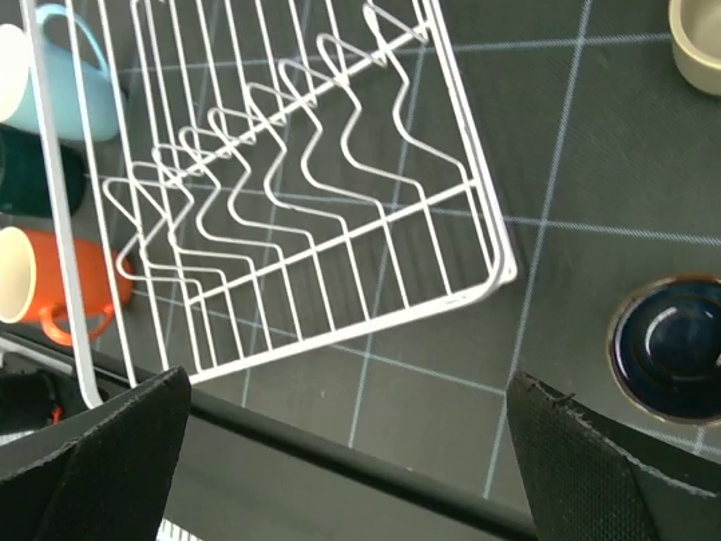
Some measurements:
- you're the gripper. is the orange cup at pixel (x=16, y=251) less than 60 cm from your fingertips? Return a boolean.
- true
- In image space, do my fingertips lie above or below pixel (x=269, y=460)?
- The fingertips appear above pixel (x=269, y=460) in the photo.
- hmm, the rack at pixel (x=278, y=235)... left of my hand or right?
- With the gripper as reference, the rack at pixel (x=278, y=235) sits to the left.
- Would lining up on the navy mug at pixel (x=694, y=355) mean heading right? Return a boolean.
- true
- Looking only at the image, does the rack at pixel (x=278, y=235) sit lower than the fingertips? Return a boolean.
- False.
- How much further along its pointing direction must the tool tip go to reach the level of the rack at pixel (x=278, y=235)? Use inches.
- For the fingertips to be even with the rack at pixel (x=278, y=235), the arm must advance 9.3 in.
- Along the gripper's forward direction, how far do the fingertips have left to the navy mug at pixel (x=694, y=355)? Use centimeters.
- Projected onto the approach axis, the distance from the fingertips to the navy mug at pixel (x=694, y=355) comes to 7.4 cm.
